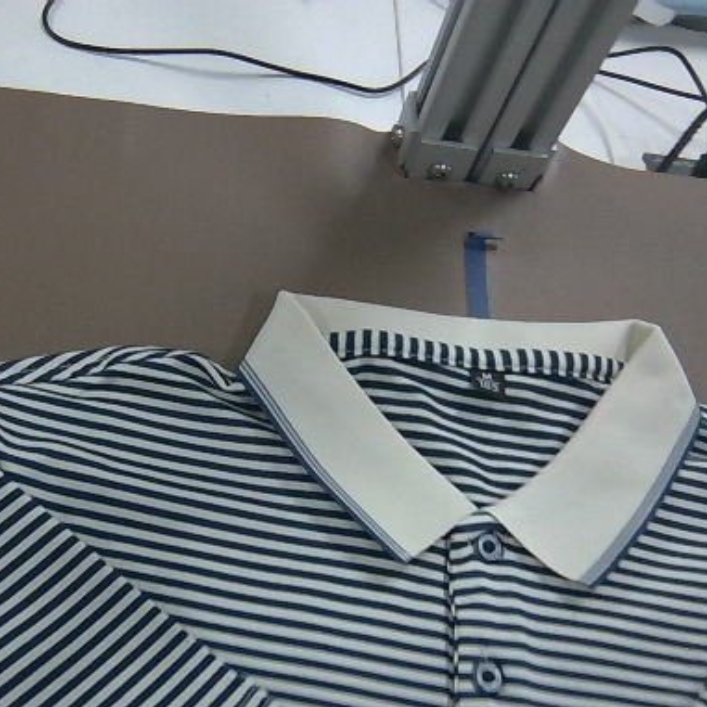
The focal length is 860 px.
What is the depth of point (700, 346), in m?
0.393
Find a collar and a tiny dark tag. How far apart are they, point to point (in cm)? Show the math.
Collar: pixel (576, 514), depth ≈ 33.3 cm
Tiny dark tag: pixel (488, 385), depth ≈ 35.3 cm
Gap in the image plane ≈ 5.9 cm
Depth gap = 35.3 − 33.3 = 2.0 cm
Total distance = √(gap in the image plane² + depth gap²) = √(5.9² + 2.0²) = 6.2 cm
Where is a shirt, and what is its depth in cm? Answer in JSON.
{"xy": [424, 602], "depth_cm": 31.3}
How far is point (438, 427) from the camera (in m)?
0.346
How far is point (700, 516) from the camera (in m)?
0.349
